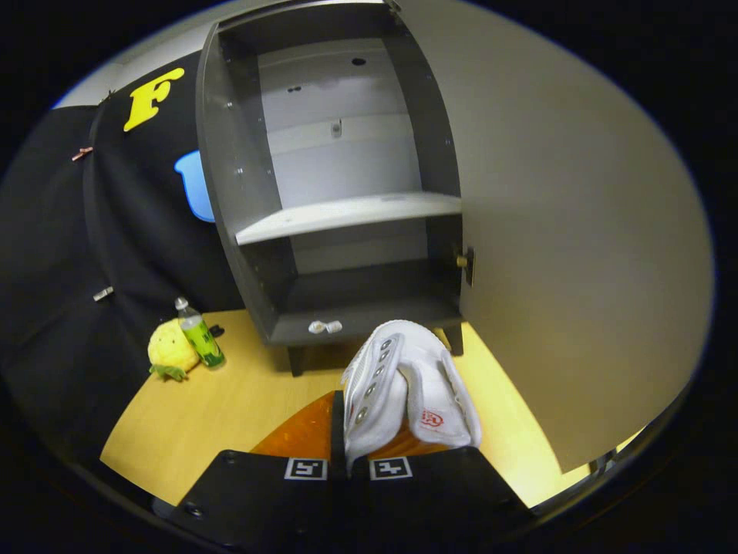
> What distance separates the surface at column 364, row 170 from the camera? I need it in mm. A rough figure will do. Use a full sentence.
The surface at column 364, row 170 sits 549 mm from the camera.
> If I'm looking through this camera, how far away is the open shoe cabinet located at column 328, row 192? I need it in mm. A rough figure will do. Use a full sentence.
Looking through the camera, the open shoe cabinet located at column 328, row 192 is about 564 mm away.
> Tell me how far into the scene the wooden tabletop located at column 214, row 407 sits, measured from the camera. I need it in mm. A rough figure will do. Use a full sentence.
The estimated depth of the wooden tabletop located at column 214, row 407 from the camera is 364 mm.
> does the camera sit more than 250 mm from the surface at column 475, row 346
Yes.
> If you stretched a string from the open shoe cabinet located at column 328, row 192 straight to the wooden tabletop located at column 214, row 407, how long would it be? I need it in mm. A rough figure will do. Use a full sentence.
The vector from the open shoe cabinet located at column 328, row 192 to the wooden tabletop located at column 214, row 407 has a length of 599 mm.
> How far off is the surface at column 255, row 229 from whoever took this picture? I need it in mm. A rough figure will do. Use a full sentence.
In camera coordinates, the surface at column 255, row 229 has a depth of 347 mm.
